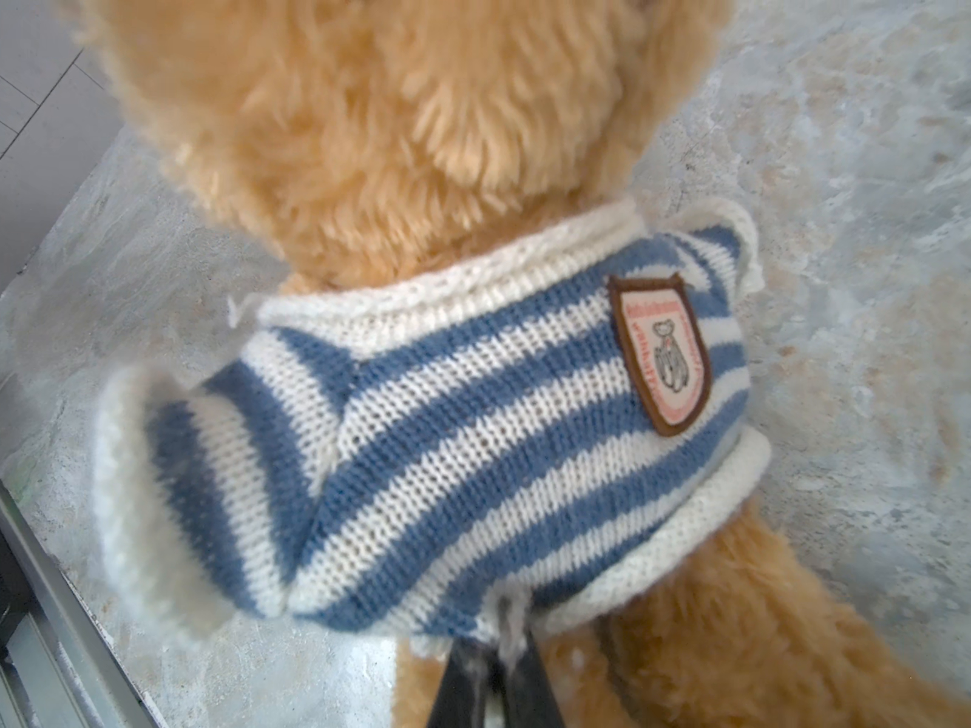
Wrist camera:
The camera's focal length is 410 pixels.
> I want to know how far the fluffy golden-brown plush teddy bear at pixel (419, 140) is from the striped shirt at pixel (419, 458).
5.2 cm or so.
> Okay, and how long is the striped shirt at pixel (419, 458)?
I'd guess 14.1 cm.
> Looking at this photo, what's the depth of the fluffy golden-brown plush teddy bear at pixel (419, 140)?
7.1 cm, roughly.
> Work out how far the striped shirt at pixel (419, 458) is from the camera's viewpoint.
It's roughly 7.5 cm from the lens.
